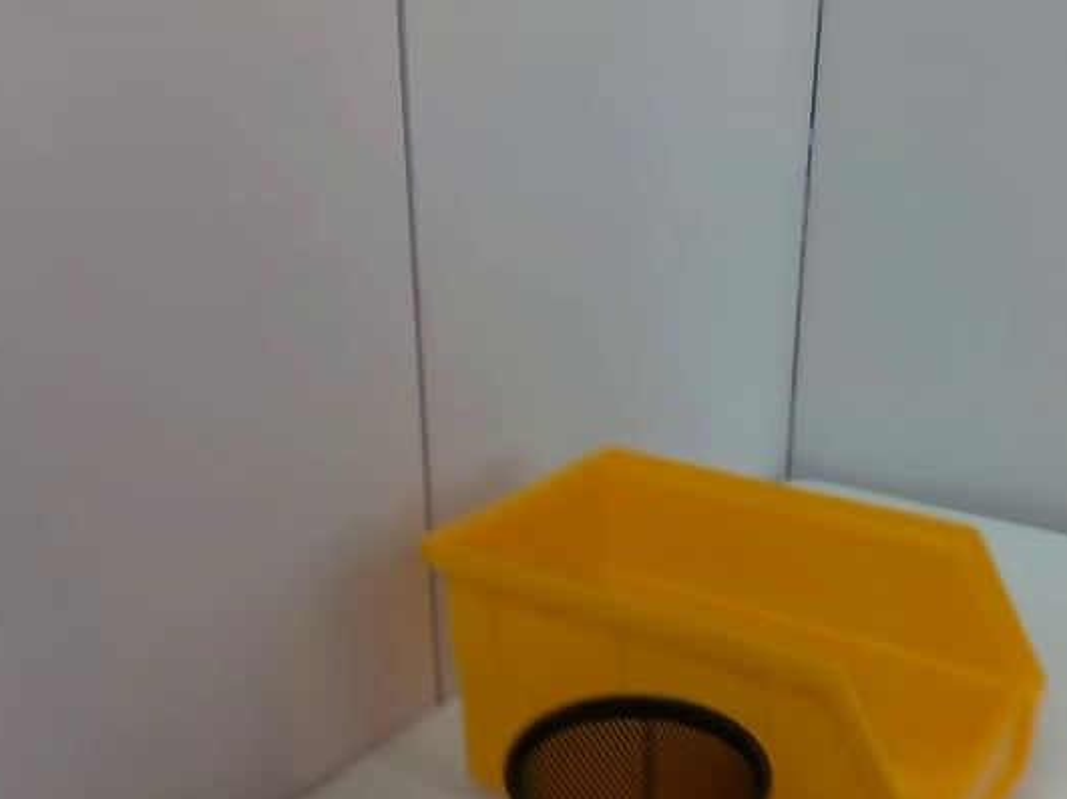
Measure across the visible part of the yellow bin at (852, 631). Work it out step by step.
Real size ≈ 23.9 cm
Edge pixels: (452, 629), (1027, 755)
Size in pixels = √((1027 - 452)² + (755 - 629)²) = 589 px
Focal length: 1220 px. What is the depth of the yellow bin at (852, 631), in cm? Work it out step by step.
Depth = focal length · real size / size in pixels = 1220 · 23.9 / 589 = 49.5 cm
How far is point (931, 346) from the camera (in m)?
0.84
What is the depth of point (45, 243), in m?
0.38
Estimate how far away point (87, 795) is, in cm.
43.7
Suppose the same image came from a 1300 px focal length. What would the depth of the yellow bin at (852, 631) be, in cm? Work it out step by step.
Depth = focal length · real size / size in pixels = 1300 · 23.9 / 589 = 52.8 cm
